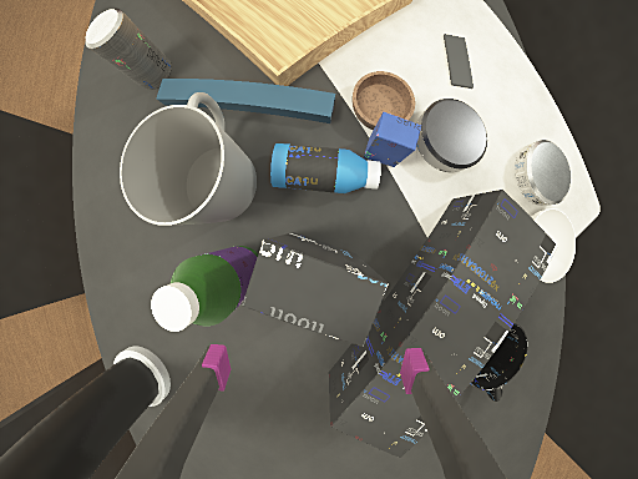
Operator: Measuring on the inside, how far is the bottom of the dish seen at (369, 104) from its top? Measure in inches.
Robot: 0.9 inches.
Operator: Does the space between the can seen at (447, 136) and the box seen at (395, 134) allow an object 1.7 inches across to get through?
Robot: No.
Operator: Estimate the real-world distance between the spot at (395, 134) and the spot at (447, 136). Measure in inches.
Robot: 3.6 inches.
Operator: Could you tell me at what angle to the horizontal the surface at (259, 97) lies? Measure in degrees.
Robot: 0°.
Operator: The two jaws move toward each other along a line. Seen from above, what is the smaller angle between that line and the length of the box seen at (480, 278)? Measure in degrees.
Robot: 56°.
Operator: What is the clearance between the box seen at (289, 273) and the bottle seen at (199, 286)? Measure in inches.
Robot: 0.8 inches.
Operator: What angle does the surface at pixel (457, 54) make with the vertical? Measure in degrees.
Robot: 90°.
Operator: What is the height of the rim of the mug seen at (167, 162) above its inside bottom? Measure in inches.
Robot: 5.0 inches.
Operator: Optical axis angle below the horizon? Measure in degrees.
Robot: 87°.
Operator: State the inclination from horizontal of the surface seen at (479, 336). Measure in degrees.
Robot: 0°.
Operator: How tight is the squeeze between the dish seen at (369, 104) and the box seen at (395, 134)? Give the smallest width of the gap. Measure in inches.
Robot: 0.2 inches.
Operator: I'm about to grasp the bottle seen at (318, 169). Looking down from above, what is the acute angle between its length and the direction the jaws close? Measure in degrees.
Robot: 5°.
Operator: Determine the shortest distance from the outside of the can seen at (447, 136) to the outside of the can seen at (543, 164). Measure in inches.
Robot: 2.4 inches.
